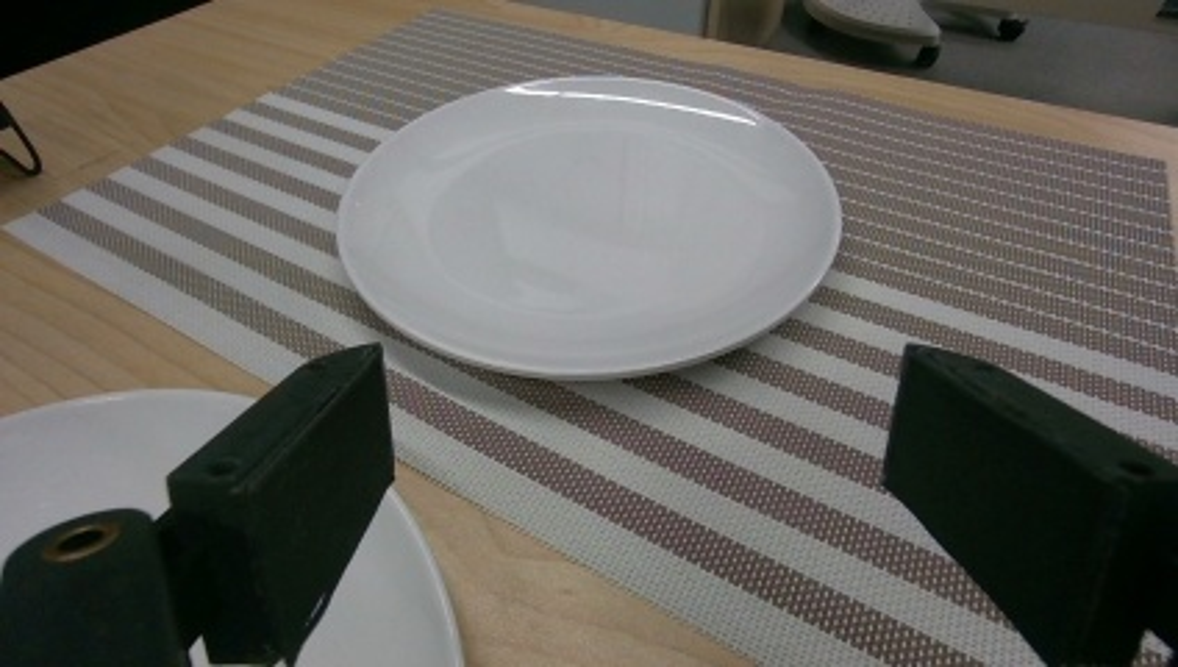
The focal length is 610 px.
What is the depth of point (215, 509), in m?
0.052
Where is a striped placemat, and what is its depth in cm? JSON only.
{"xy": [693, 476], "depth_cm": 17.8}
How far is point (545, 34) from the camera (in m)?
0.404
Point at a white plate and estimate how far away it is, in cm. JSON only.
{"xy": [590, 220], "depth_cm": 25.8}
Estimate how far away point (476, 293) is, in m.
0.229
